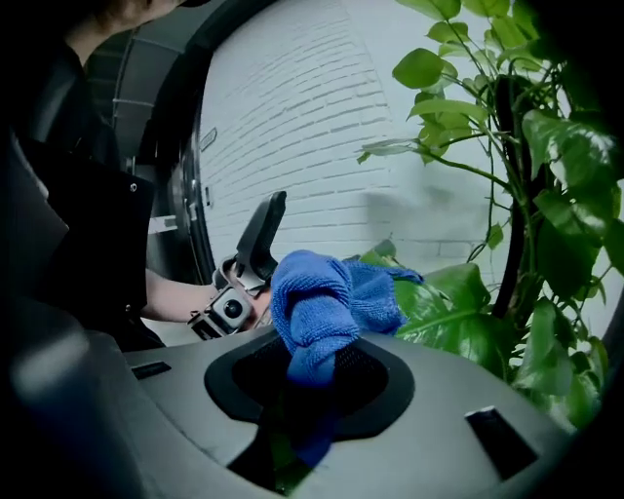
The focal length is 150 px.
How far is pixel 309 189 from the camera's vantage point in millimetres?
628

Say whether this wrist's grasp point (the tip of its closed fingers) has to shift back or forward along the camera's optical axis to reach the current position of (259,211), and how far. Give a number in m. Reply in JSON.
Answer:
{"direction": "forward", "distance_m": 0.027}

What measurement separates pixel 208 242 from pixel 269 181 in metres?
0.919

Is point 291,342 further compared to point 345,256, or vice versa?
point 345,256

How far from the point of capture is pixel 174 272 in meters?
2.137

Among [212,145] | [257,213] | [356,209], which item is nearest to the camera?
[257,213]

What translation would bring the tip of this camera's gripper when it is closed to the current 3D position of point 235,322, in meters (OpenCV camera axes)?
(-0.069, 0.019, 0.024)

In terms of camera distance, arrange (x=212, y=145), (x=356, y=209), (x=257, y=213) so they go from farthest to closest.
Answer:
(x=212, y=145), (x=356, y=209), (x=257, y=213)

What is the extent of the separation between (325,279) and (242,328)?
12.3cm

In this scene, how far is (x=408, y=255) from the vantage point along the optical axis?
20.01 inches

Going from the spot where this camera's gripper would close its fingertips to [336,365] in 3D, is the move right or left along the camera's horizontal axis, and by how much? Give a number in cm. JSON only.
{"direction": "right", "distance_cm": 2.2}

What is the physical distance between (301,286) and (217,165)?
1.249 m

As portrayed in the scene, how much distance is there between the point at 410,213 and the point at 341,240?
288mm

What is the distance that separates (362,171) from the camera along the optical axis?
20.04 inches

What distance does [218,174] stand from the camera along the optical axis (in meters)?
0.912

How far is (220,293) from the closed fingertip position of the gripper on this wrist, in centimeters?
9.4

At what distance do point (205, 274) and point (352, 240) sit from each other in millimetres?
2173

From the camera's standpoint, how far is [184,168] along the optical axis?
154.6 centimetres

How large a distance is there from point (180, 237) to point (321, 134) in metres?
2.840

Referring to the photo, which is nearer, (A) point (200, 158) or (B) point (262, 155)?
(B) point (262, 155)

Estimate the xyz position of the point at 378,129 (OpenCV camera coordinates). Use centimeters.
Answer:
(25.1, -45.4, 43.6)

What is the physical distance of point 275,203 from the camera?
0.433 ft

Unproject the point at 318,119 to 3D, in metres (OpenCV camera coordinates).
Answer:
(0.029, -0.571, 0.522)

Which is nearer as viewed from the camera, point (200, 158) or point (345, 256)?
point (345, 256)

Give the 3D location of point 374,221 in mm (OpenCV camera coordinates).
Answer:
(242, -109, 536)

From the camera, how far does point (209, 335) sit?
128mm

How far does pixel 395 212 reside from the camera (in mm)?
492
